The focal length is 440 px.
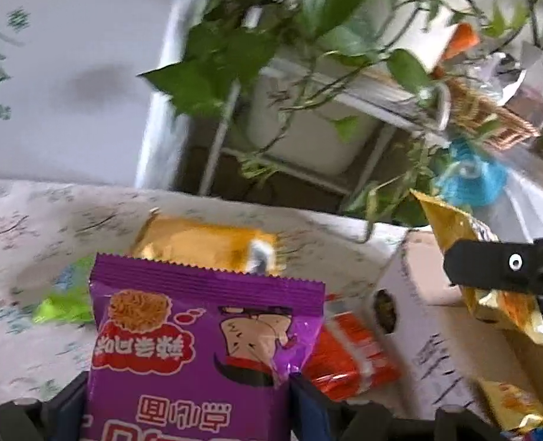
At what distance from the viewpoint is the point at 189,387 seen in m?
0.12

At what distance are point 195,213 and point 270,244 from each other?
0.12m

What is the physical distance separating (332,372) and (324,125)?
486mm

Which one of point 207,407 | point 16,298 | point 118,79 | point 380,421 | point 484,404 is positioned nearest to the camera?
point 380,421

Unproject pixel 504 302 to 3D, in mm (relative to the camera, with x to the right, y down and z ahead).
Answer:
(94, 29, 154)

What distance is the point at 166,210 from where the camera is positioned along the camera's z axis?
43.2 centimetres

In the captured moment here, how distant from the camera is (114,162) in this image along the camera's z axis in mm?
424

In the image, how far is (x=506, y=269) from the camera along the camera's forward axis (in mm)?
134

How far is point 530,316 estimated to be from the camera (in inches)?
6.53

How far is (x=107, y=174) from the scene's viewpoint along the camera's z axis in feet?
1.42

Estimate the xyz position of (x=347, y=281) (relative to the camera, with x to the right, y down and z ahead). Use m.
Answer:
(0.077, 0.059, 0.434)

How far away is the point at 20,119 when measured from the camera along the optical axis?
39.5 cm

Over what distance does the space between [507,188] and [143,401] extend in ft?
1.89

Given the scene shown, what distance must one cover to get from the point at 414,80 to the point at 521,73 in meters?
0.40

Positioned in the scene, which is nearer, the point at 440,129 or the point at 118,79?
the point at 118,79

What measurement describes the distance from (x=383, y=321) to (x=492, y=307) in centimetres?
21.7

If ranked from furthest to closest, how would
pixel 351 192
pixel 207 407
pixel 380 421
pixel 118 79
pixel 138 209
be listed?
1. pixel 351 192
2. pixel 138 209
3. pixel 118 79
4. pixel 207 407
5. pixel 380 421

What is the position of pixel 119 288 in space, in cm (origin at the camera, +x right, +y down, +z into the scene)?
(-5.2, 2.3, 14.4)

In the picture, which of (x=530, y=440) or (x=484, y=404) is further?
(x=484, y=404)

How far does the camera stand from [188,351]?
12.6cm

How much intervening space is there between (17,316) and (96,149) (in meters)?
0.21

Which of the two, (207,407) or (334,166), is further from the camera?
(334,166)

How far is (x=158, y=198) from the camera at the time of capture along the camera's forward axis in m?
0.45
